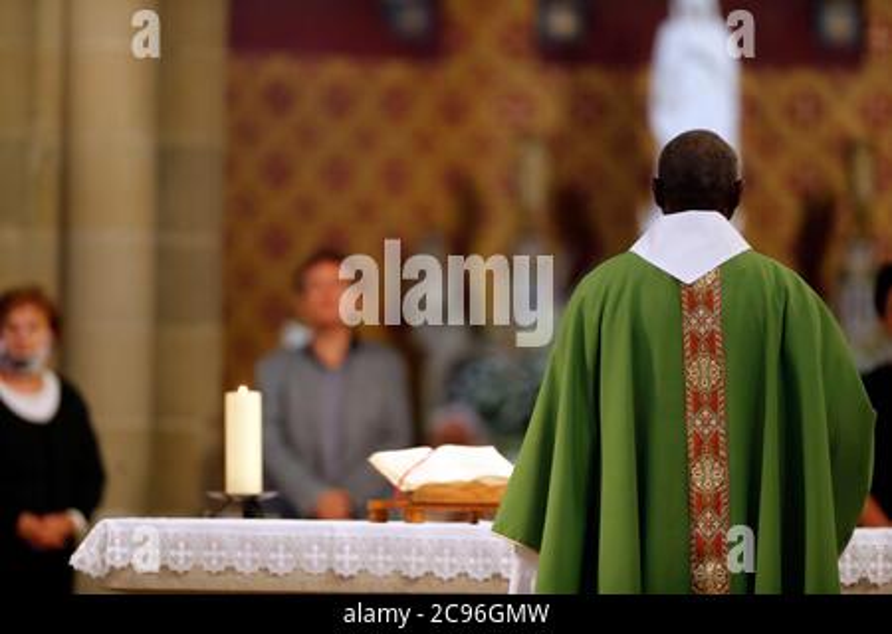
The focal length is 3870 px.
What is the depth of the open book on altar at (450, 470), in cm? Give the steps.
Edges: (380, 473), (506, 459)
True span ≈ 29.0 cm
Span in pixels = √((506 − 380)² + (473 − 459)²) = 127 px
Distance from the camera = focal length × true span ÷ span in pixels = 3870 × 29.0 ÷ 127 = 883.7 cm
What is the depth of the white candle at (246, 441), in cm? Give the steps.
Edges: (244, 385), (243, 497)
True span ≈ 25.9 cm
Span in pixels = √((244 − 243)² + (497 − 385)²) = 112 px
Distance from the camera = focal length × true span ÷ span in pixels = 3870 × 25.9 ÷ 112 = 894.9 cm
